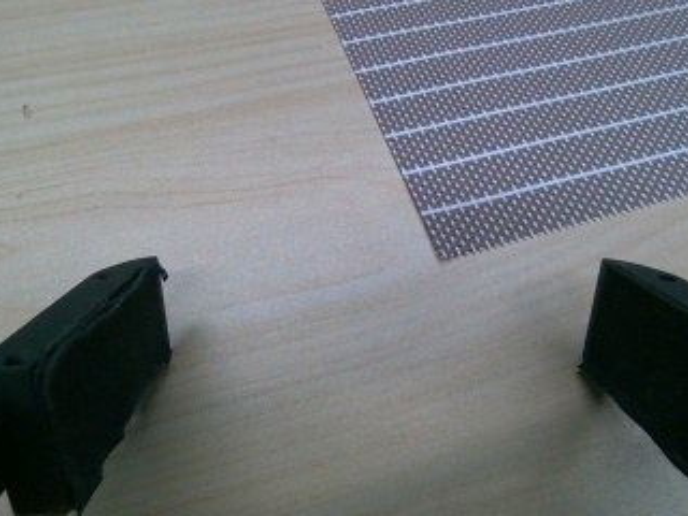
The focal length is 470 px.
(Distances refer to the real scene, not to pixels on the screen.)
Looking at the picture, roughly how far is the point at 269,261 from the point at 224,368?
0.086 feet

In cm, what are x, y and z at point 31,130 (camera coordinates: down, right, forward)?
(-3.5, -8.5, 12.5)

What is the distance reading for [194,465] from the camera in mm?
88

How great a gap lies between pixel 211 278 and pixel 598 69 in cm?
12.5

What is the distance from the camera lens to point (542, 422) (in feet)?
0.302

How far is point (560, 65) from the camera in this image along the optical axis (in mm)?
137

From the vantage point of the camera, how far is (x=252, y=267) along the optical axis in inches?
4.20

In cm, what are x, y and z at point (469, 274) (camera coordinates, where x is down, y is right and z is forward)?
(0.4, 2.9, 10.7)

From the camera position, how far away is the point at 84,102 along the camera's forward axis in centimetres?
13.0

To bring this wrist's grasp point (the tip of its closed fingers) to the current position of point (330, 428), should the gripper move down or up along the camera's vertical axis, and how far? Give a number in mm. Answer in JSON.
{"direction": "down", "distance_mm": 26}

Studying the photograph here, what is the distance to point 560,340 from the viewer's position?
0.100 metres

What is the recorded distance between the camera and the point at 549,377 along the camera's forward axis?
0.315 ft

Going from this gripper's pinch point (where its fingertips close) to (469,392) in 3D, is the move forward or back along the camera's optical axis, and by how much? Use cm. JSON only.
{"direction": "back", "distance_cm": 1.9}

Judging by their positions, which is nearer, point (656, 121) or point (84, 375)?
point (84, 375)

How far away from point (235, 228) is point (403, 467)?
2.52 inches

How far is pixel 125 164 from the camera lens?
0.120 m

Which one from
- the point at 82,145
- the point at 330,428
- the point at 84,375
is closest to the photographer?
the point at 84,375

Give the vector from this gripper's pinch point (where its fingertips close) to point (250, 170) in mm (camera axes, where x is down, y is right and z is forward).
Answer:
(-30, -32, 6)

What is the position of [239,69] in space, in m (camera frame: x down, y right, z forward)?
(-0.055, -0.031, 0.136)

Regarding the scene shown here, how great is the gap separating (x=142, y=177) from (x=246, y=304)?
45 mm

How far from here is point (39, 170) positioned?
0.389 feet

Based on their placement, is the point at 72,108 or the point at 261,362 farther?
the point at 72,108

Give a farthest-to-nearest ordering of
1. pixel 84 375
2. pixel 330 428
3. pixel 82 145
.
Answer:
1. pixel 82 145
2. pixel 330 428
3. pixel 84 375

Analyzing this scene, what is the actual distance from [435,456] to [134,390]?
5.6 cm

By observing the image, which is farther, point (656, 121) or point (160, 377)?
point (656, 121)

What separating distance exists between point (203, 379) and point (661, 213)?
11.4 centimetres

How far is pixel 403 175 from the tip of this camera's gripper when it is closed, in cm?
3.0
